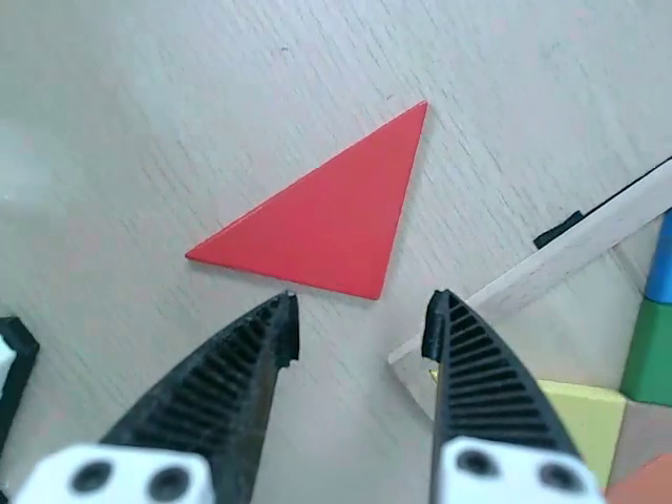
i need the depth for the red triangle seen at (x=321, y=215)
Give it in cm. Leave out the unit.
16.5
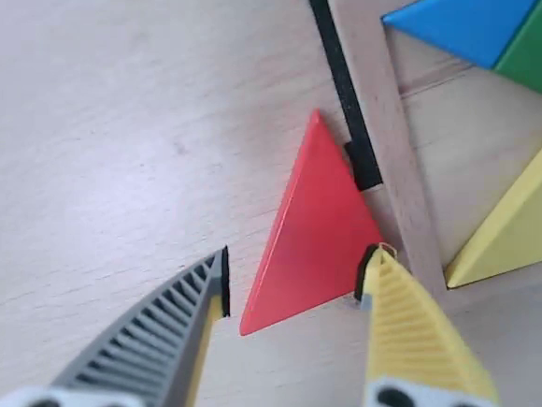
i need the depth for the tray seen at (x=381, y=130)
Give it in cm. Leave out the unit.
13.2
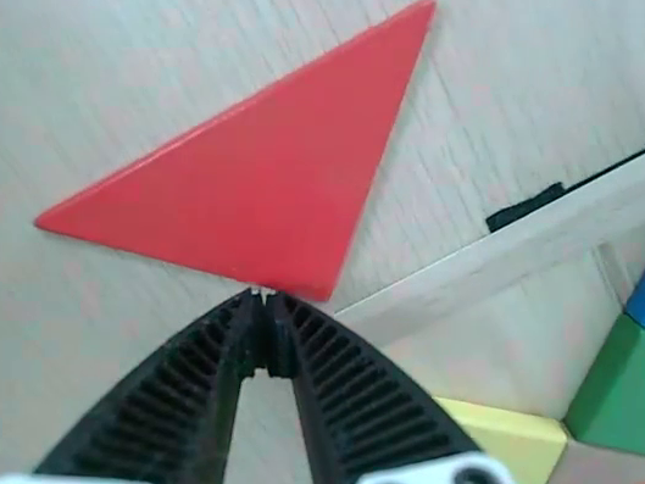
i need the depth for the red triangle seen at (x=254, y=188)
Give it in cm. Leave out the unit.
12.7
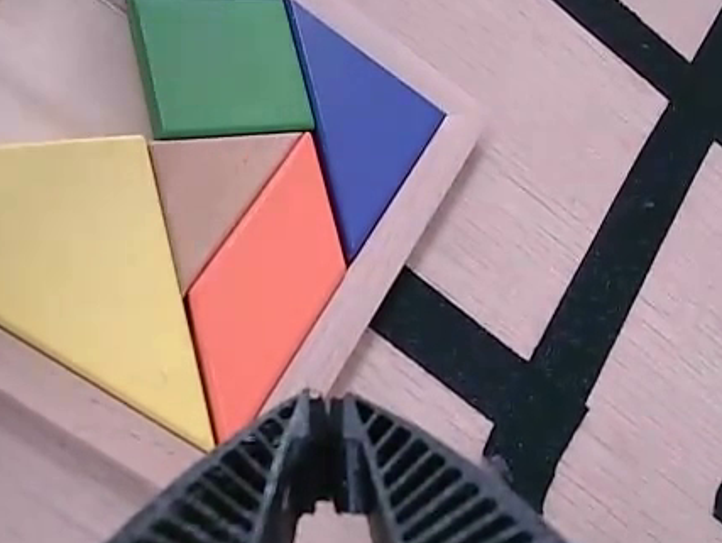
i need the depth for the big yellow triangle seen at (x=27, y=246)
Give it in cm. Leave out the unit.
15.3
